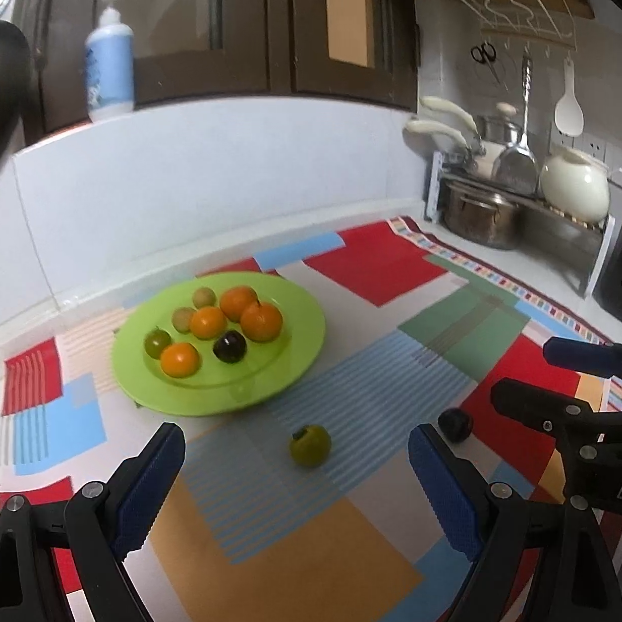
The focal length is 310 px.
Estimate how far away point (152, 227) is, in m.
0.336
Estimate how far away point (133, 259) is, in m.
0.342
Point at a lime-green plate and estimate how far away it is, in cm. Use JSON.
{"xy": [300, 313], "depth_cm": 32.1}
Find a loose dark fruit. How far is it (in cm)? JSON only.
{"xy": [455, 423], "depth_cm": 20.2}
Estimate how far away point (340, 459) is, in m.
0.208
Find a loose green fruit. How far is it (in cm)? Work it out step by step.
Position in the image: (311, 444)
Opposite edges: (288, 446), (331, 446)
Apparent size = 331 - 288 = 43 px
True size ≈ 2.9 cm
Distance from the camera = focal length × true size / apparent size = 310 × 2.9 / 43 = 20.9 cm
